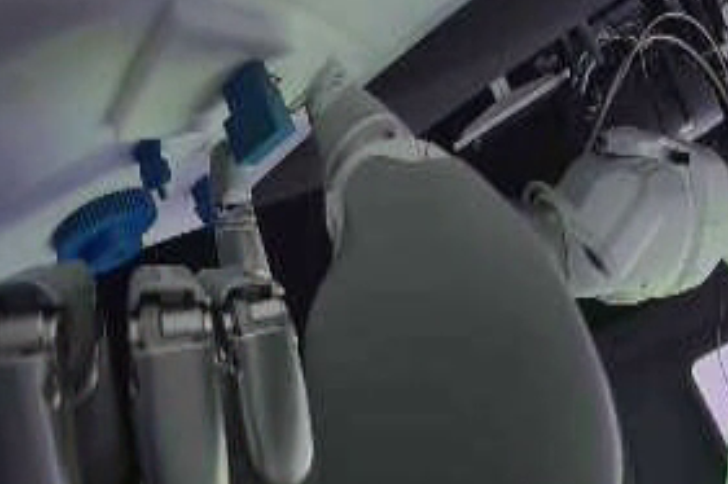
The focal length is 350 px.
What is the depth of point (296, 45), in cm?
13.1
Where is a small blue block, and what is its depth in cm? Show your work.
Position in the image: (260, 117)
Edges: (235, 74), (269, 152)
Apparent size = √((269 − 235)² + (152 − 74)²) = 85 px
True size ≈ 3.0 cm
Depth = focal length × true size / apparent size = 350 × 3.0 / 85 = 12.4 cm
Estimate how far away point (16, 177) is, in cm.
10.1
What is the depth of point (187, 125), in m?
0.136
